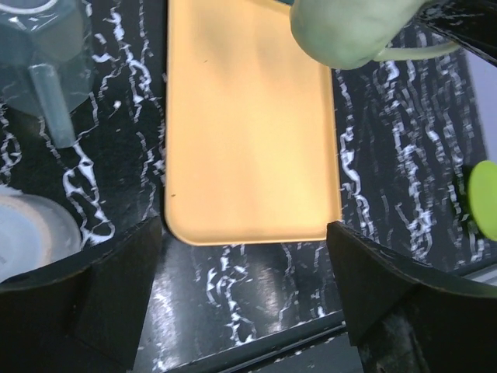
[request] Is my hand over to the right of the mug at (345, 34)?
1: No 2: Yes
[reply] 1
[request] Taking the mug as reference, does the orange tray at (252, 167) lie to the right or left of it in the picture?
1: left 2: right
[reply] 1
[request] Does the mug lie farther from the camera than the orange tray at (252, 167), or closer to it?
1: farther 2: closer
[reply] 2
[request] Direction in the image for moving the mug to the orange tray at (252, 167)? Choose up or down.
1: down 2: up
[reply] 1
